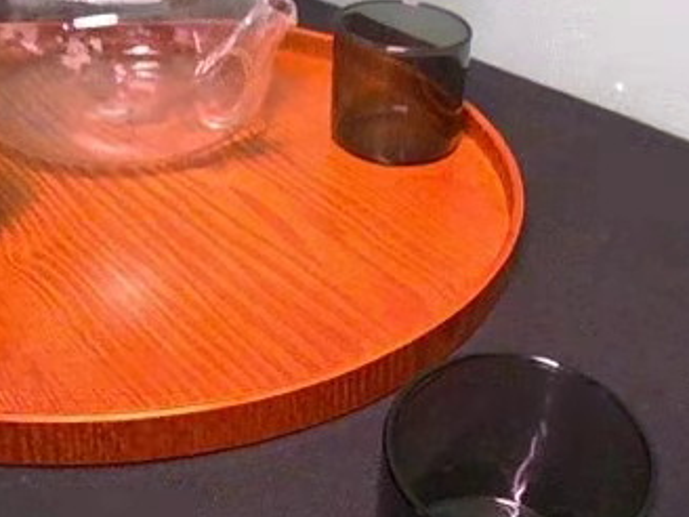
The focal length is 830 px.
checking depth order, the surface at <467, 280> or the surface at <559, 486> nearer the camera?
For the surface at <467, 280> versus the surface at <559, 486>, closer to the camera is the surface at <559, 486>.

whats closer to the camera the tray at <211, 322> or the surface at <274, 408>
From the camera's viewpoint, the closer of the tray at <211, 322> and the surface at <274, 408> is the surface at <274, 408>.

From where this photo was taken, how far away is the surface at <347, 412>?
From the lens, the surface at <347, 412> is about 10.7 inches away.

